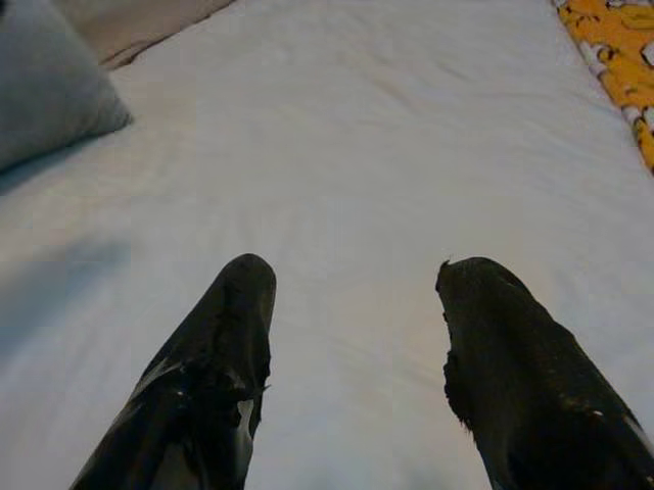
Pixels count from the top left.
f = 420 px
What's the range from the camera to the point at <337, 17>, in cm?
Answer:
approx. 81.7 cm
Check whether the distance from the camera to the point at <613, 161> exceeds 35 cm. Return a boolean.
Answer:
true
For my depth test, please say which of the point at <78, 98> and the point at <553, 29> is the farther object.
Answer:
the point at <553, 29>
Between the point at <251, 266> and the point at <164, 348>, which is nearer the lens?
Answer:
the point at <164, 348>
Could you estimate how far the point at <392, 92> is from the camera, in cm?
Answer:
approx. 58.0 cm
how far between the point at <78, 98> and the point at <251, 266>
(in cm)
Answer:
approx. 44.3 cm
